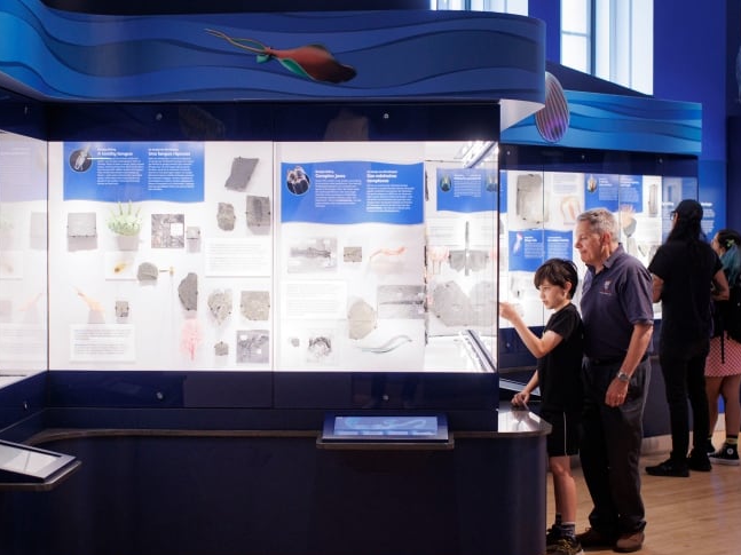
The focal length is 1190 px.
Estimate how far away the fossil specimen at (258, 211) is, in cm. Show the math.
Endpoints: (258, 196), (258, 232)
Actual span ~ 15.3 cm
Apparent span = 232 - 196 = 36 px
Distance from the camera = focal length * actual span / apparent span = 1190 * 15.3 / 36 = 505.8 cm
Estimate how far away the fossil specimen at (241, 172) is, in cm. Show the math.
Endpoints: (247, 157), (235, 191)
Actual span ~ 15.0 cm
Apparent span = sqrt((247 - 235)**2 + (191 - 157)**2) = 36 px
Distance from the camera = focal length * actual span / apparent span = 1190 * 15.0 / 36 = 495.8 cm
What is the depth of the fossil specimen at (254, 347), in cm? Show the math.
Endpoints: (252, 329), (252, 364)
Actual span ~ 14.7 cm
Apparent span = 364 - 329 = 35 px
Distance from the camera = focal length * actual span / apparent span = 1190 * 14.7 / 35 = 499.8 cm
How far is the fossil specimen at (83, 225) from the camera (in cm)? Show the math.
Endpoints: (66, 225), (96, 225)
Actual span ~ 12.5 cm
Apparent span = 96 - 66 = 30 px
Distance from the camera = focal length * actual span / apparent span = 1190 * 12.5 / 30 = 495.8 cm
